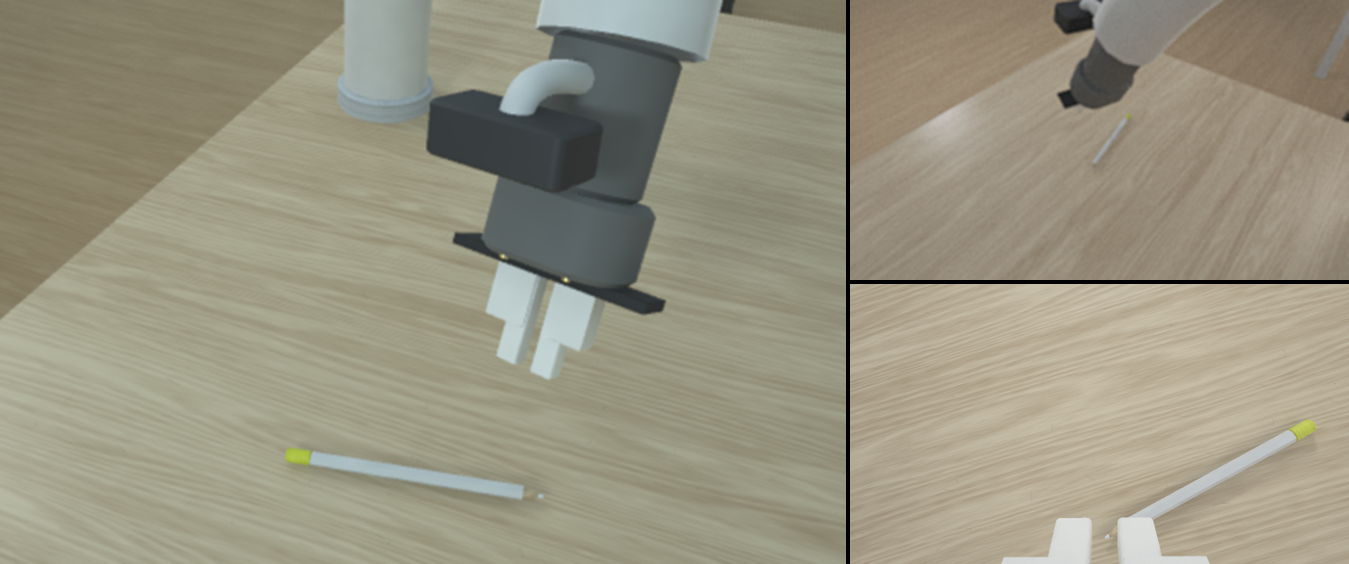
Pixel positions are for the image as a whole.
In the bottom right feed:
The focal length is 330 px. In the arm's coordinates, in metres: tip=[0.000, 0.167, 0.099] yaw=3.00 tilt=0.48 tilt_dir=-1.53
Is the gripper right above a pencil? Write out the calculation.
Pencil: at (1225, 472)
Where the gripper would land: (1119, 503)
Error right in the image ≈ 0.066 m
Error up in the image ≈ 0.019 m
Image right, in the arm's axes = (cos(yaw), sin(yaw)) = (cos(3.00), sin(3.00)) = (-0.990, 0.141)
Image up, in the arm's axes = (-sin(yaw), cos(yaw)) = (-0.141, -0.990)
Move = error right * image right + error up * image up = 0.066 * (-0.990, 0.141) + 0.019 * (-0.141, -0.990) = (-0.068, -0.010) m
New position = tip + move = (0.000, 0.167) + (-0.068, -0.010) = (-0.068, 0.157) m
Length of the move = sqrt((-0.068)^2 + (-0.010)^2) = 0.069 m
Lined up (within 0.02 m)? 0.069 >= 0.02, so no
